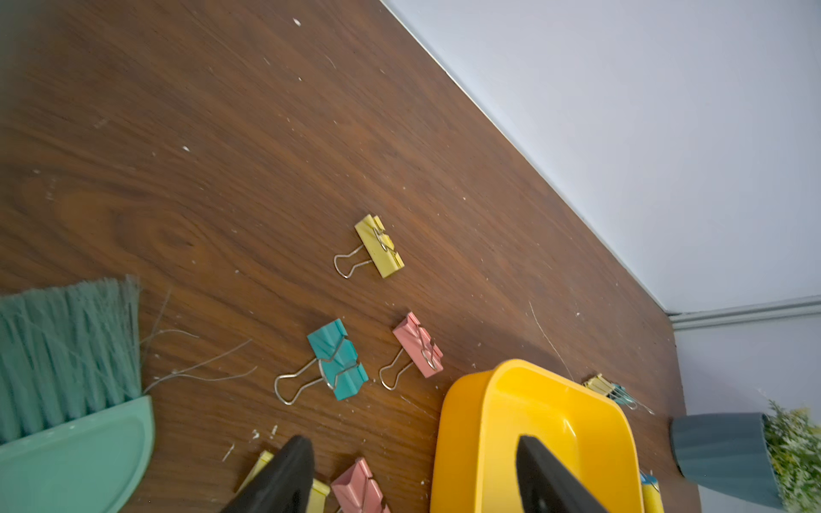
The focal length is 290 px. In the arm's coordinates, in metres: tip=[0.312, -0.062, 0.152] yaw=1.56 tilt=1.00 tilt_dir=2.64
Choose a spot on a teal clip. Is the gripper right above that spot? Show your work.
Teal clip: at (339, 360)
Spot straight below the gripper: (293, 415)
Gap right in the image ≈ 0.023 m
Gap up in the image ≈ 0.034 m
Image right, in the arm's axes = (cos(yaw), sin(yaw)) = (cos(1.56), sin(1.56)) = (0.011, 1.000)
Image up, in the arm's axes = (-sin(yaw), cos(yaw)) = (-1.000, 0.011)
Move = gap right × image right + gap up × image up = 0.023 × (0.011, 1.000) + 0.034 × (-1.000, 0.011) = (-0.034, 0.023) m
Target = tip + move = (0.312, -0.062) + (-0.034, 0.023) = (0.278, -0.039) m
Length of the move = √((-0.034)² + 0.023²) = 0.041 m
Lined up (within 0.02 m)? 0.041 ≥ 0.02, so no
